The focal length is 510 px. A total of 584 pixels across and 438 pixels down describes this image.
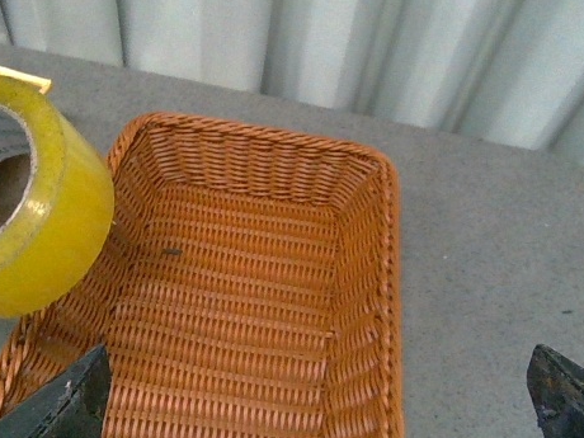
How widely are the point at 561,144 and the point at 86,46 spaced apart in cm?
60.2

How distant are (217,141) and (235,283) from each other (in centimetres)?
13.5

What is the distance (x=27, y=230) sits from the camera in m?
0.206

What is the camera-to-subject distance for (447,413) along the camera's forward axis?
1.211 feet

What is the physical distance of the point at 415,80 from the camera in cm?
60.1

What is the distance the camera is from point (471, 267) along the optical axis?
47.4 centimetres

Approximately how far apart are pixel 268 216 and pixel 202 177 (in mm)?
73

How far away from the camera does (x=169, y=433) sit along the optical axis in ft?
1.042

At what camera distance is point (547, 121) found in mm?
600

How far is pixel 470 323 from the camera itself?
1.409 ft

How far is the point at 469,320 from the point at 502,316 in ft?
0.105

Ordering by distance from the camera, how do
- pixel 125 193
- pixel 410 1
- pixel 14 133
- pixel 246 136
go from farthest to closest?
pixel 410 1
pixel 246 136
pixel 125 193
pixel 14 133

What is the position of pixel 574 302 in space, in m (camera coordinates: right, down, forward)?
(0.256, 0.077, 0.465)

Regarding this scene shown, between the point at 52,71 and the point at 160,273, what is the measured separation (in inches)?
13.38

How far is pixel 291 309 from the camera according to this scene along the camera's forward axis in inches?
15.66

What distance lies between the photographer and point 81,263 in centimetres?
23.7

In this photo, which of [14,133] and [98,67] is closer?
[14,133]

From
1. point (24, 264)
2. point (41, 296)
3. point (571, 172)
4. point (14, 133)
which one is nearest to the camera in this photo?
point (24, 264)

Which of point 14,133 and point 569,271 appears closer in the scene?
point 14,133

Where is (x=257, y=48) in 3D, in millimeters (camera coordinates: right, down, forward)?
(-40, -193, 583)

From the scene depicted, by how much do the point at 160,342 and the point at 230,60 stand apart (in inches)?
14.10

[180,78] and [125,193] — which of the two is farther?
[180,78]

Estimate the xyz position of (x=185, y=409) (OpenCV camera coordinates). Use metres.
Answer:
(-0.072, 0.128, 0.331)
